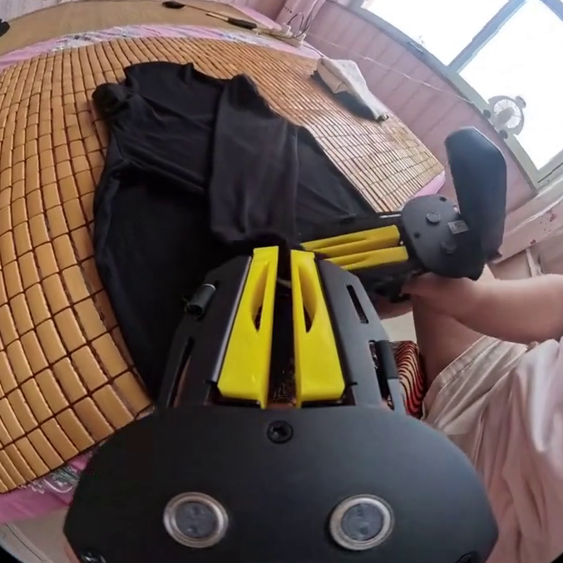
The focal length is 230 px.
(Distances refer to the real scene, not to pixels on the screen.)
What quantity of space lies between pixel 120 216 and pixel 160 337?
0.490 feet

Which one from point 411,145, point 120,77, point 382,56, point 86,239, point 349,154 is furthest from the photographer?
point 382,56

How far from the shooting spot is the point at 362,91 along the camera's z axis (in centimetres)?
69.1

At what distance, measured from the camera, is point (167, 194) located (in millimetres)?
270

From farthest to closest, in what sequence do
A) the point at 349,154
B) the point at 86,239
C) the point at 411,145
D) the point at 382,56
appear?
the point at 382,56 → the point at 411,145 → the point at 349,154 → the point at 86,239

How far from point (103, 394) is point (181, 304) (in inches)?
4.94

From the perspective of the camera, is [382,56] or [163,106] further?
[382,56]

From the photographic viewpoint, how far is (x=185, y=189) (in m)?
0.282

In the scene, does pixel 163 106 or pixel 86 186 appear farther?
pixel 163 106

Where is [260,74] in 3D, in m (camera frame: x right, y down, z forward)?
(-0.072, -0.630, 0.537)

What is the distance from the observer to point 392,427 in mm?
50

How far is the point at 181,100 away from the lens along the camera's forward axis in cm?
35.6

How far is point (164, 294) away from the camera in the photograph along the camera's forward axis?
0.766ft

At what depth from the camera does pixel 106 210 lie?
222mm

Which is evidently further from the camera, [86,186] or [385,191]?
[385,191]

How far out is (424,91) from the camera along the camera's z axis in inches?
44.51

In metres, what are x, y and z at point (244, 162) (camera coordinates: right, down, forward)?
(-0.062, -0.192, 0.347)

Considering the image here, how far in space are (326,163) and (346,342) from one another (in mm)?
470

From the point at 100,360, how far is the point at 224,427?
0.717 feet

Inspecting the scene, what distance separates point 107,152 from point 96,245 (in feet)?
0.459

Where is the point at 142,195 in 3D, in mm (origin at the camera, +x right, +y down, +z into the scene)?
(-178, -103, 254)

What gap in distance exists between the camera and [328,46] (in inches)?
51.25

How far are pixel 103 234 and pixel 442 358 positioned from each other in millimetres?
507
